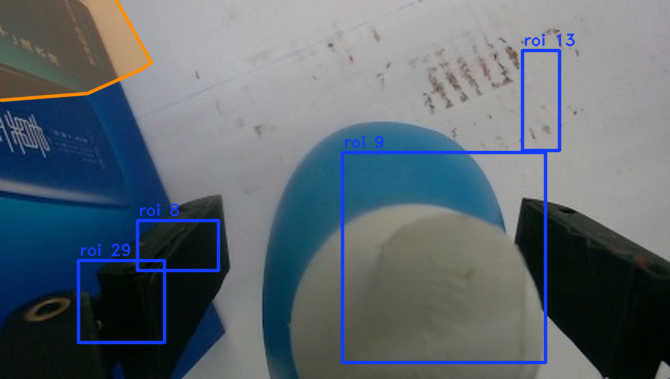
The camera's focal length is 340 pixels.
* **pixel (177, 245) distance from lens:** 7 centimeters
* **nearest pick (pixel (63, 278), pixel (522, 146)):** pixel (63, 278)
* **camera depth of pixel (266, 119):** 23 centimeters
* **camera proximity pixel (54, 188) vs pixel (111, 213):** pixel (54, 188)
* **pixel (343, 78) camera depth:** 23 centimeters
